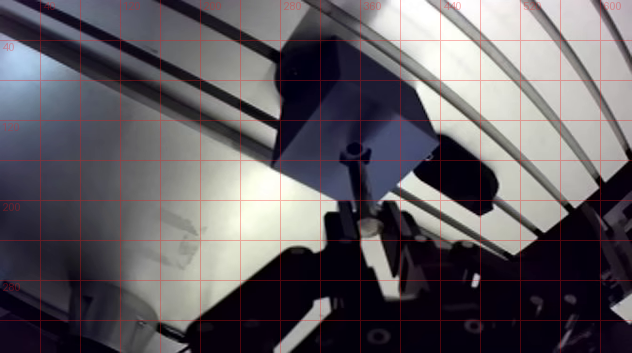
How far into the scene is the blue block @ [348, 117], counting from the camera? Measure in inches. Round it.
8 inches

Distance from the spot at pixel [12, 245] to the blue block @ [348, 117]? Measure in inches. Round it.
21 inches

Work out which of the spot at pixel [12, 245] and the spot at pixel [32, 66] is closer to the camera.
The spot at pixel [32, 66]

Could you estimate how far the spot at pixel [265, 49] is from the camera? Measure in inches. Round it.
10 inches

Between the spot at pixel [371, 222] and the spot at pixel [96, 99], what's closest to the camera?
The spot at pixel [371, 222]

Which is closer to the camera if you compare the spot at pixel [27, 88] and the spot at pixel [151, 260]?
The spot at pixel [27, 88]

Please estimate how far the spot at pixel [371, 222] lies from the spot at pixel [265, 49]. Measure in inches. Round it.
6 inches

